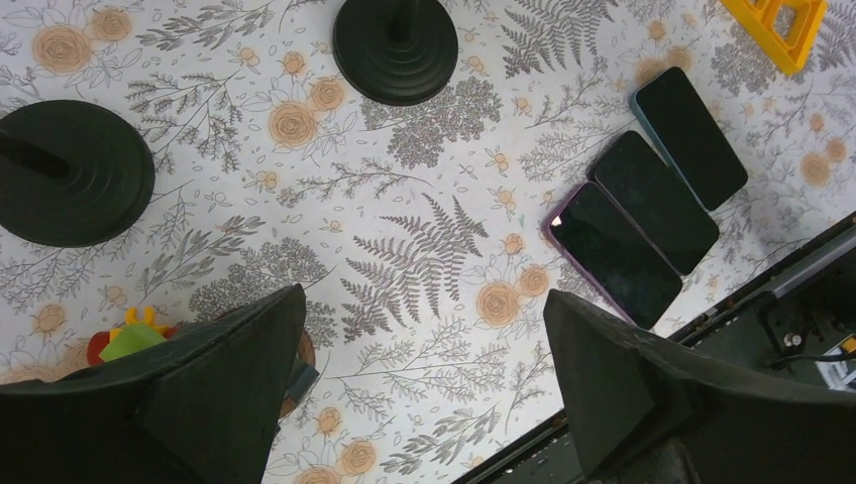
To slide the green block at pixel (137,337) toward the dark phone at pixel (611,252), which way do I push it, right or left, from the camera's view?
right
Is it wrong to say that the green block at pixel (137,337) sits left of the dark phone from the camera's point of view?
no
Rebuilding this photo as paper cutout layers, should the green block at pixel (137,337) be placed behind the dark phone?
no
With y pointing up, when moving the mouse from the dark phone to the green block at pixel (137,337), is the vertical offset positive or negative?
negative
